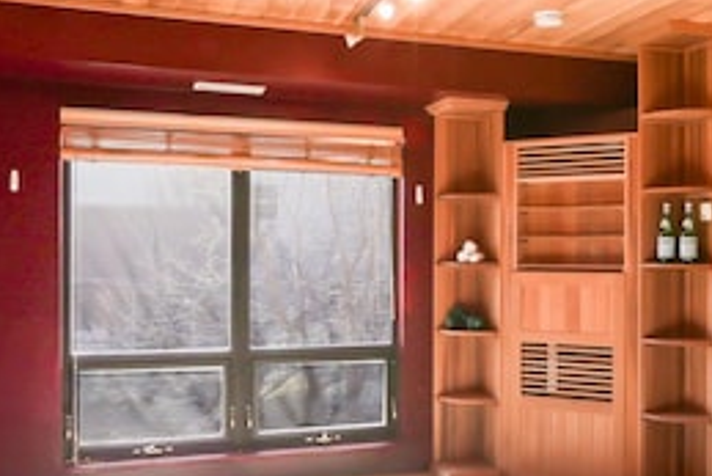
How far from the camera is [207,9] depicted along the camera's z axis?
418cm

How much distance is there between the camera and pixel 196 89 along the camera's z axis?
15.6ft

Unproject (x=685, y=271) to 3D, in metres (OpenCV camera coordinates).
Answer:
(1.85, 0.19, 4.51)

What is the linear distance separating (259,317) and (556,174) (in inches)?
78.3

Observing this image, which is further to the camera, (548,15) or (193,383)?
(193,383)

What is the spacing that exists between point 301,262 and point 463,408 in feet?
4.53

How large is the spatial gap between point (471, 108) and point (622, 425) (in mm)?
2082

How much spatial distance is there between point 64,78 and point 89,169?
597 millimetres

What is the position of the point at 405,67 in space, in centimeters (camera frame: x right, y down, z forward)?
(28, -94, 457)

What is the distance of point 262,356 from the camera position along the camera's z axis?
509cm

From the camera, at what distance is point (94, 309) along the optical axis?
4.92 meters

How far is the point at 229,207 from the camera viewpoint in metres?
5.08

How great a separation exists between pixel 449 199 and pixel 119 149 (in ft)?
6.42

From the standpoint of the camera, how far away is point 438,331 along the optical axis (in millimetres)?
5157

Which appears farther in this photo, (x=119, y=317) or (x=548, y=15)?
(x=119, y=317)

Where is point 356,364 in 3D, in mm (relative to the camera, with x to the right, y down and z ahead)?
(14, 804, 5255)

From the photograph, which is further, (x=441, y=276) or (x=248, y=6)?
(x=441, y=276)

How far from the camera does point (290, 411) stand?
5169 millimetres

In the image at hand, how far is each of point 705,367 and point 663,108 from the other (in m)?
1.47

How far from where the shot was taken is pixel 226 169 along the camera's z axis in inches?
195

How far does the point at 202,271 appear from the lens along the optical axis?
506 cm
